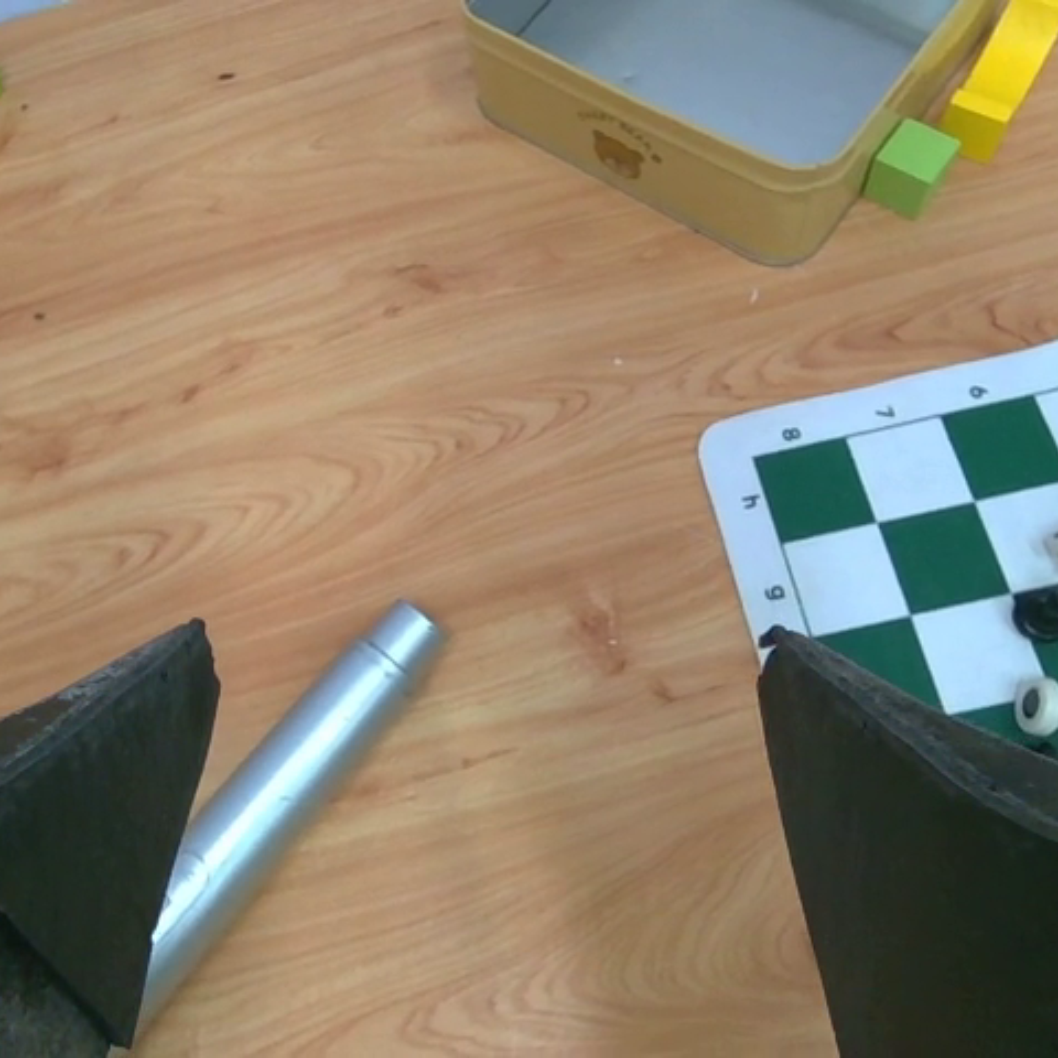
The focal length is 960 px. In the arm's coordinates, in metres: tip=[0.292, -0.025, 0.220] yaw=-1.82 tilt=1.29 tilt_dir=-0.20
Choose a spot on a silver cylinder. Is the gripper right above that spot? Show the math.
Silver cylinder: at (274, 794)
Where the gripper would land: (582, 808)
Error right in the image ≈ -0.103 m
Error up in the image ≈ 0.002 m
Image right, in the arm's axes = (cos(yaw), sin(yaw)) = (cos(-1.82), sin(-1.82)) = (-0.247, -0.969)
Image up, in the arm's axes = (-sin(yaw), cos(yaw)) = (0.969, -0.247)
Move = error right × image right + error up × image up = -0.103 × (-0.247, -0.969) + 0.002 × (0.969, -0.247) = (0.027, 0.099) m
New position = tip + move = (0.292, -0.025) + (0.027, 0.099) = (0.319, 0.074) m
Length of the move = √(0.027² + 0.099²) = 0.103 m
Lined up (within 0.02 m)? 0.103 ≥ 0.02, so no
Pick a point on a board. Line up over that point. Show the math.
Board: at (895, 490)
Where the gripper would land: (582, 808)
Error right in the image ≈ 0.122 m
Error up in the image ≈ 0.115 m
Image right, in the arm's axes = (cos(yaw), sin(yaw)) = (cos(-1.82), sin(-1.82)) = (-0.247, -0.969)
Image up, in the arm's axes = (-sin(yaw), cos(yaw)) = (0.969, -0.247)
Move = error right × image right + error up × image up = 0.122 × (-0.247, -0.969) + 0.115 × (0.969, -0.247) = (0.081, -0.147) m
New position = tip + move = (0.292, -0.025) + (0.081, -0.147) = (0.373, -0.172) m
Length of the move = √(0.081² + (-0.147)²) = 0.168 m
Already lined up (within 0.02 m)? 0.168 ≥ 0.02, so no
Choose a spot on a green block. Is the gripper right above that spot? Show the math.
Green block: at (915, 155)
Where the gripper would land: (582, 808)
Error right in the image ≈ 0.145 m
Error up in the image ≈ 0.250 m
Image right, in the arm's axes = (cos(yaw), sin(yaw)) = (cos(-1.82), sin(-1.82)) = (-0.247, -0.969)
Image up, in the arm's axes = (-sin(yaw), cos(yaw)) = (0.969, -0.247)
Move = error right × image right + error up × image up = 0.145 × (-0.247, -0.969) + 0.250 × (0.969, -0.247) = (0.206, -0.202) m
New position = tip + move = (0.292, -0.025) + (0.206, -0.202) = (0.498, -0.227) m
Length of the move = √(0.206² + (-0.202)²) = 0.289 m
Lined up (within 0.02 m)? 0.289 ≥ 0.02, so no
